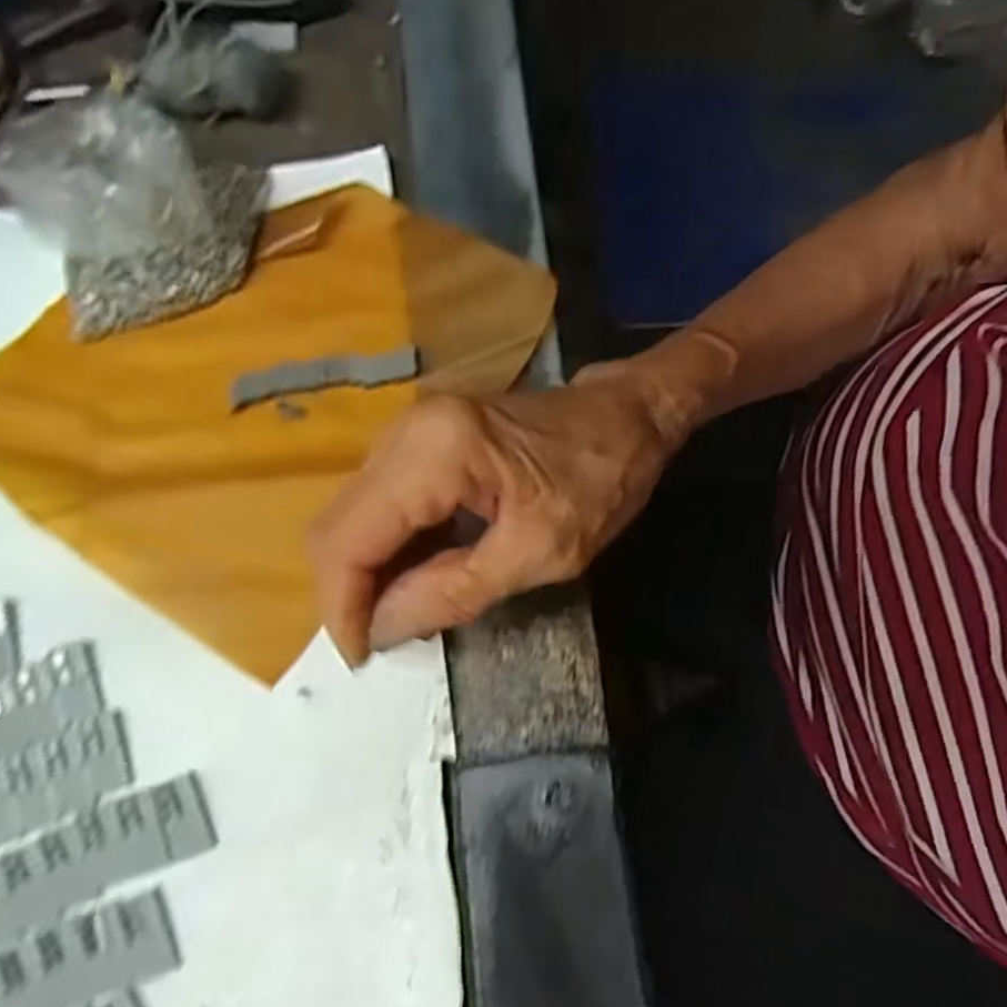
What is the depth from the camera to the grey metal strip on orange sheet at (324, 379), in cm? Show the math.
Edges: (229, 392), (420, 359)
True size across the line of sight ≈ 7.9 cm
Size in pixels = sqrt((420 - 229)^2 + (392 - 359)^2) = 194 px
Focal length ≈ 730 px
Depth = focal length * true size / size in pixels = 730 * 7.9 / 194 = 29.7 cm
